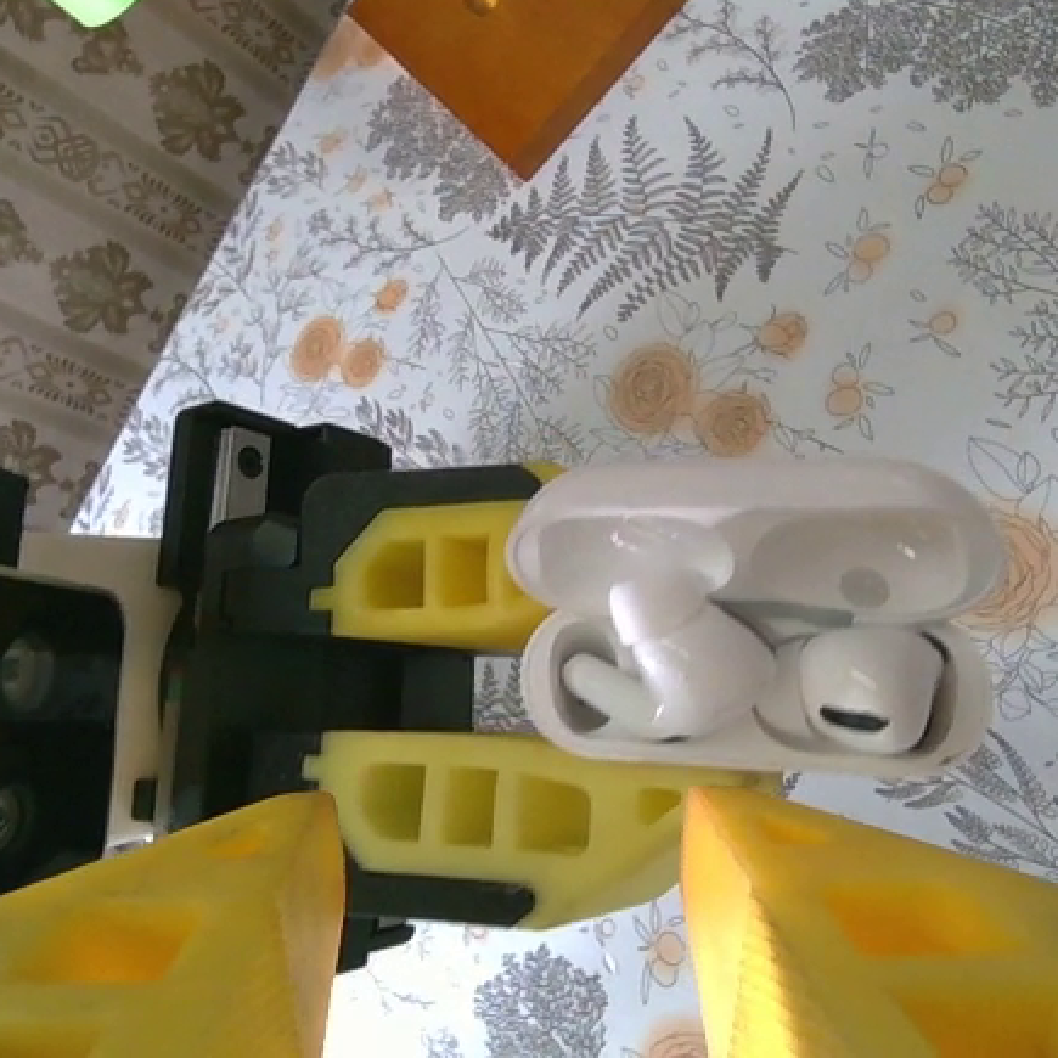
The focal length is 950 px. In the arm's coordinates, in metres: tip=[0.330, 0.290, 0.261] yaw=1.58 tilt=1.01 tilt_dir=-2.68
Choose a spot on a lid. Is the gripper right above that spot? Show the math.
Lid: at (886, 541)
Spot straight below the gripper: (983, 867)
Error right in the picture ~ 0.033 m (measured parallel to the ground, though from here the point appears left of the landing spot)
Error up in the picture ~ 0.034 m
Picture right, in the arm's axes = (cos(yaw), sin(yaw)) = (cos(1.58), sin(1.58)) = (-0.009, 1.000)
Picture up, in the arm's axes = (-sin(yaw), cos(yaw)) = (-1.000, -0.009)
Move = error right * picture right + error up * picture up = 0.033 * (-0.009, 1.000) + 0.034 * (-1.000, -0.009) = (-0.034, 0.033) m
New position = tip + move = (0.330, 0.290) + (-0.034, 0.033) = (0.296, 0.323) m
Length of the move = sqrt((-0.034)**2 + 0.033**2) = 0.047 m
Lined up (within 0.02 m)? 0.047 >= 0.02, so no
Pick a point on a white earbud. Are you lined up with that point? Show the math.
White earbud: at (701, 674)
Spot straight below the gripper: (983, 867)
Error right in the picture ~ 0.010 m (measured parallel to the ground, though from here the point appears left of the landing spot)
Error up in the picture ~ 0.020 m
Picture right, in the arm's axes = (cos(yaw), sin(yaw)) = (cos(1.58), sin(1.58)) = (-0.009, 1.000)
Picture up, in the arm's axes = (-sin(yaw), cos(yaw)) = (-1.000, -0.009)
Move = error right * picture right + error up * picture up = 0.010 * (-0.009, 1.000) + 0.020 * (-1.000, -0.009) = (-0.020, 0.010) m
New position = tip + move = (0.330, 0.290) + (-0.020, 0.010) = (0.310, 0.300) m
Length of the move = sqrt((-0.020)**2 + 0.010**2) = 0.022 m
Lined up (within 0.02 m)? 0.022 >= 0.02, so no
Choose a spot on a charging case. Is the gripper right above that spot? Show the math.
Charging case: at (803, 548)
Spot straight below the gripper: (983, 867)
Error right in the picture ~ 0.024 m (measured parallel to the ground, though from here the point appears left of the landing spot)
Error up in the picture ~ 0.034 m
Picture right, in the arm's axes = (cos(yaw), sin(yaw)) = (cos(1.58), sin(1.58)) = (-0.009, 1.000)
Picture up, in the arm's axes = (-sin(yaw), cos(yaw)) = (-1.000, -0.009)
Move = error right * picture right + error up * picture up = 0.024 * (-0.009, 1.000) + 0.034 * (-1.000, -0.009) = (-0.034, 0.024) m
New position = tip + move = (0.330, 0.290) + (-0.034, 0.024) = (0.296, 0.314) m
Length of the move = sqrt((-0.034)**2 + 0.024**2) = 0.042 m
Lined up (within 0.02 m)? 0.042 >= 0.02, so no
